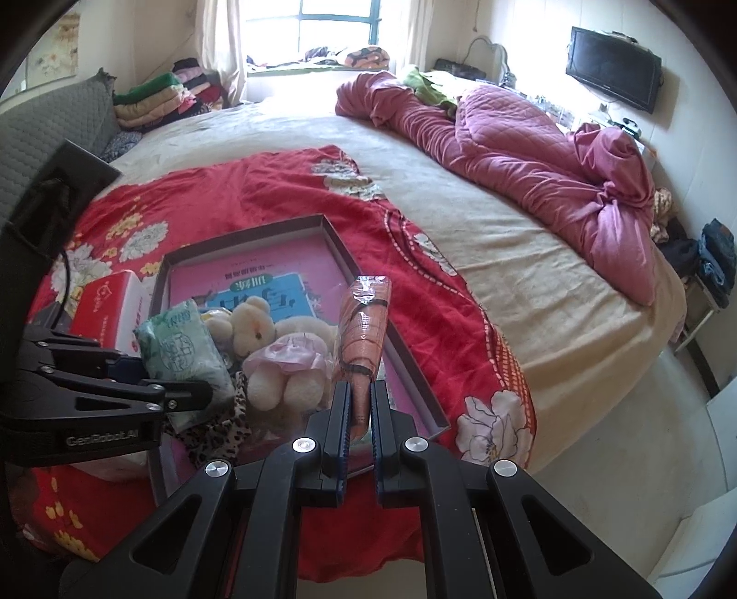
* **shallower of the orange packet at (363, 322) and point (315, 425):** point (315, 425)
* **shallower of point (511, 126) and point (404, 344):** point (404, 344)
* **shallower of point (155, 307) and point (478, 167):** point (155, 307)
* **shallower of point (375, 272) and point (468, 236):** point (375, 272)
